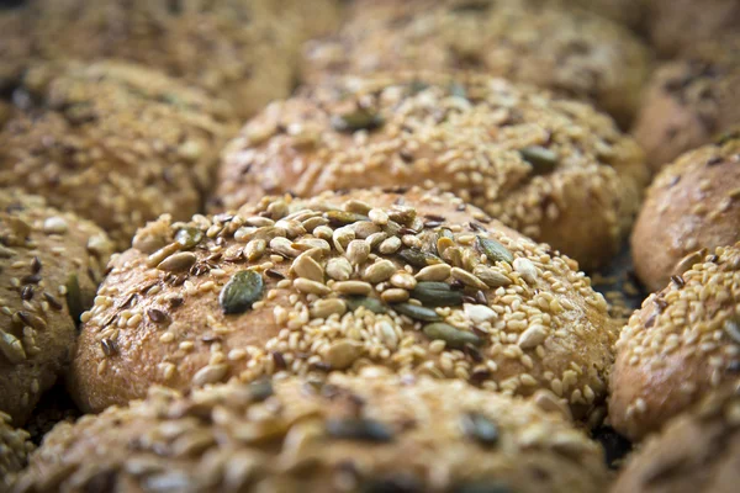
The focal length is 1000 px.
longest extent of the multigrain bread roll seen at (345, 301) - 101 mm
front-most of the pumpkin seed seen at (359, 429), the multigrain bread roll seen at (345, 301) - The pumpkin seed
the pumpkin seed seen at (359, 429) max extent - 10 mm
measured distance the pumpkin seed seen at (359, 429) to the multigrain bread roll seen at (345, 301) - 41 mm
